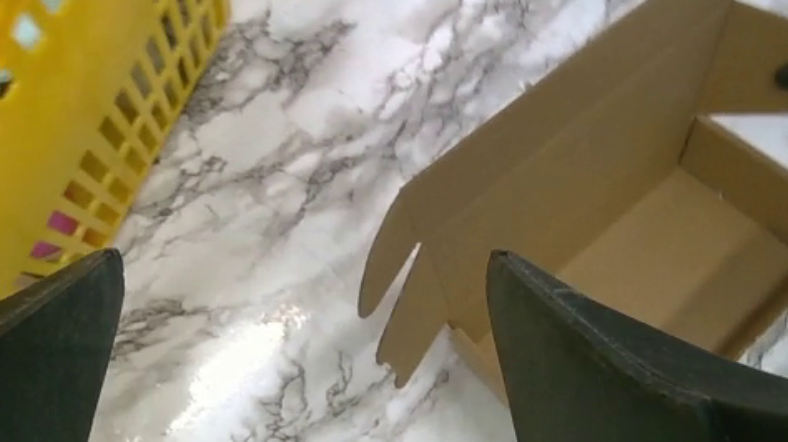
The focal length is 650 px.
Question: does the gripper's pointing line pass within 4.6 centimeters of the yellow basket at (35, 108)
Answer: no

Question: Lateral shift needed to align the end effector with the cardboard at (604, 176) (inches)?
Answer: 5.5 inches right, roughly.

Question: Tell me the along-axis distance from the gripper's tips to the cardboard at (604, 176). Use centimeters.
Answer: About 12.5 centimeters.

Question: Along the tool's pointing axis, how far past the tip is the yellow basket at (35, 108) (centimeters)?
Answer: 8.7 centimeters or so.

